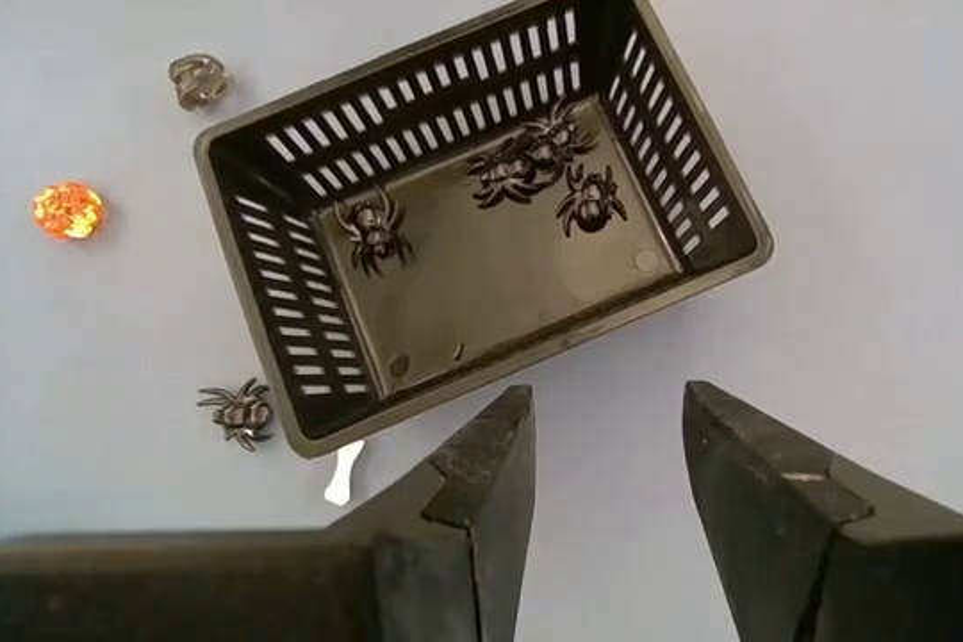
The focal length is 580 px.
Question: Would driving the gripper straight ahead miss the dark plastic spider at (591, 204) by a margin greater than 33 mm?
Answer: no

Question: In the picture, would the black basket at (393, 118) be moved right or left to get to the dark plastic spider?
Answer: right

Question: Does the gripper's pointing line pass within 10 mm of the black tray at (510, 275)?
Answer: no

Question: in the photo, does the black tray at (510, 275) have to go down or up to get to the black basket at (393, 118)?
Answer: up

